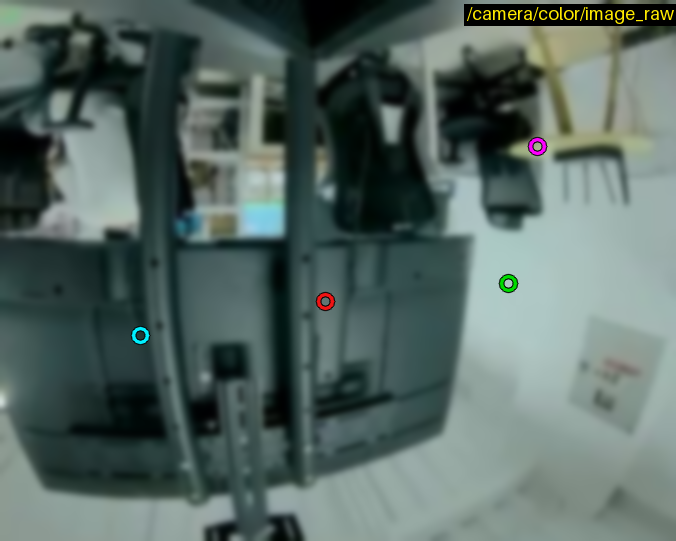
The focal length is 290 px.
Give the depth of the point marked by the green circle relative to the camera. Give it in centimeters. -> about 206.4 centimeters
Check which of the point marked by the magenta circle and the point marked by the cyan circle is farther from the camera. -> the point marked by the magenta circle
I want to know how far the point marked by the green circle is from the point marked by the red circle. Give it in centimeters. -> about 198.0 centimeters
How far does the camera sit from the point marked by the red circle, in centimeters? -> about 57.5 centimeters
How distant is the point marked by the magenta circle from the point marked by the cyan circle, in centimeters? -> about 133.4 centimeters
